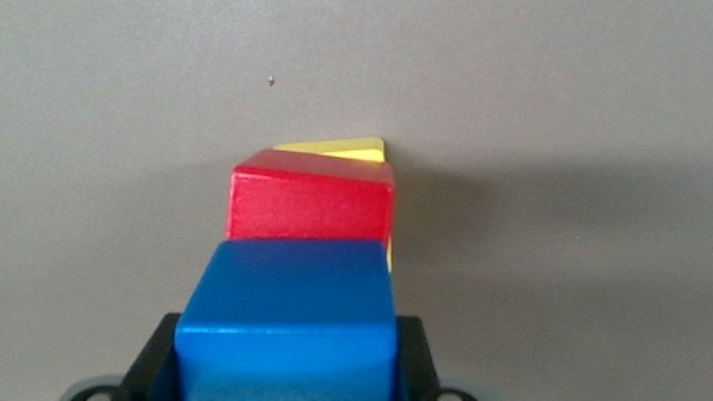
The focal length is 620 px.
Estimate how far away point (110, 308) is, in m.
0.293
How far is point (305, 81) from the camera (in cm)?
27.8
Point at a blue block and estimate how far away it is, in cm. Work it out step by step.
Pixel: (285, 339)
Edges: (181, 372), (393, 372)
Span in the image = 393 - 181 = 212 px
True span ≈ 4.6 cm
Distance from the camera = focal length * true span / span in the image = 620 * 4.6 / 212 = 13.5 cm
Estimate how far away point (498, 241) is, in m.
0.279
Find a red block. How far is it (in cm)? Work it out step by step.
Pixel: (289, 195)
Edges: (230, 194), (393, 199)
Span in the image = sqrt((393 - 230)^2 + (199 - 194)^2) = 163 px
True span ≈ 4.7 cm
Distance from the camera = focal length * true span / span in the image = 620 * 4.7 / 163 = 17.9 cm
